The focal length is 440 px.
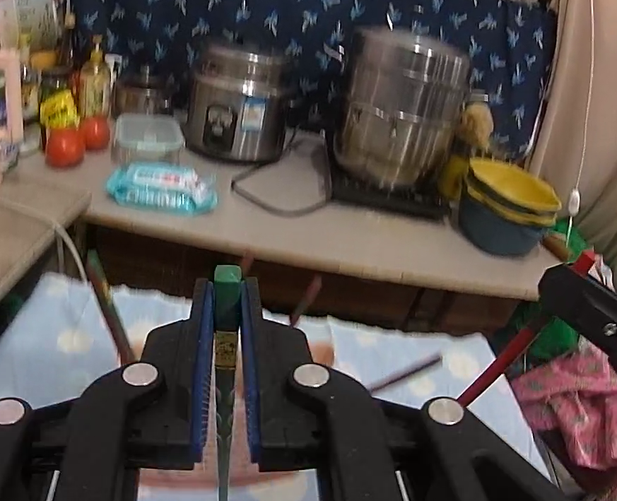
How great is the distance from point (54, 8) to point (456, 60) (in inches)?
43.61

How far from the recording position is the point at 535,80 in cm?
106.1

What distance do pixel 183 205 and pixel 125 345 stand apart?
474 mm

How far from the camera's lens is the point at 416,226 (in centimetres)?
92.8

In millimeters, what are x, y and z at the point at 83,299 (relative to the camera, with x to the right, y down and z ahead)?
(-299, 75, 531)

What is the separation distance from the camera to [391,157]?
2.882 ft

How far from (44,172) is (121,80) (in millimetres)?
418

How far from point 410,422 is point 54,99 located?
42.20 inches

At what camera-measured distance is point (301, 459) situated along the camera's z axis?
74mm

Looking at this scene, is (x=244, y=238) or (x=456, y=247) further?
(x=456, y=247)

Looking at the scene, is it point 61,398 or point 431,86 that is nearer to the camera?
point 61,398

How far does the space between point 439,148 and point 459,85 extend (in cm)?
14.4

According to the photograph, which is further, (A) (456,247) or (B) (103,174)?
(A) (456,247)

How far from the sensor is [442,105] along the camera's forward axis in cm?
83.5

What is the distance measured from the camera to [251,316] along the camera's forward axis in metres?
0.11

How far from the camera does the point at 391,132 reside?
0.84 m

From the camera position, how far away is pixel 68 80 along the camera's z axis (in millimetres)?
897

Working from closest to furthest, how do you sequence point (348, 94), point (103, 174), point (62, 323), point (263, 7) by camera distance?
1. point (62, 323)
2. point (103, 174)
3. point (348, 94)
4. point (263, 7)

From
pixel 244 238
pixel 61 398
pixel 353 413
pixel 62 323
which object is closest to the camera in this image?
pixel 353 413

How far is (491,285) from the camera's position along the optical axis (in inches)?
31.14

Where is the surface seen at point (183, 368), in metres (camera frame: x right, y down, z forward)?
(-0.027, 0.027, 0.092)

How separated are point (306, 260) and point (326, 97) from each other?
0.65 metres

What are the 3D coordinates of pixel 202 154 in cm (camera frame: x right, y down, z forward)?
(-24.3, -22.1, 96.5)
